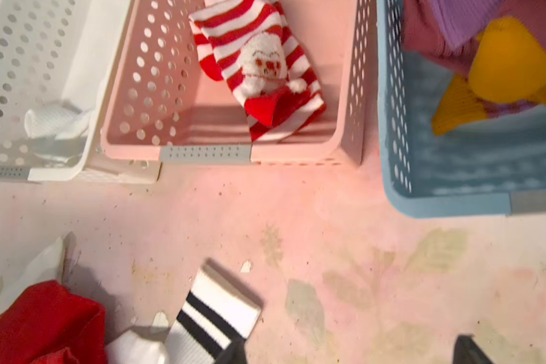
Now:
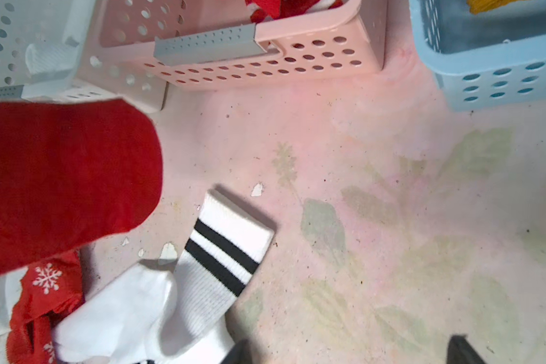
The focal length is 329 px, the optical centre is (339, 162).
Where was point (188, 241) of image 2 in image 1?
[180, 312]
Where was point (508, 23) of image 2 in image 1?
[465, 137]
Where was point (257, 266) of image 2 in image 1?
[244, 341]
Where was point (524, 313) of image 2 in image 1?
out of view
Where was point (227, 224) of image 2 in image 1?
[219, 300]
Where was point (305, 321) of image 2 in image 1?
out of view
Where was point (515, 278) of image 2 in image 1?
out of view
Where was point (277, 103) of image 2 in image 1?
[266, 186]
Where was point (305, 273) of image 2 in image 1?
[288, 349]
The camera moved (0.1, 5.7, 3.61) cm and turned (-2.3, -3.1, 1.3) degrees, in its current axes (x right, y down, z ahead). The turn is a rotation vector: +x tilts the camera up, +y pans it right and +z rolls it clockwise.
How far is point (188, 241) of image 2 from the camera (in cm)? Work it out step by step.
In image 1: (180, 312)
Lens distortion: small, but non-square pixels can throw off triangulation
Estimated depth: about 28.2 cm
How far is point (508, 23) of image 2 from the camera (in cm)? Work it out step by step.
In image 1: (465, 137)
Lens distortion: small, but non-square pixels can throw off triangulation
Estimated depth: about 22.7 cm
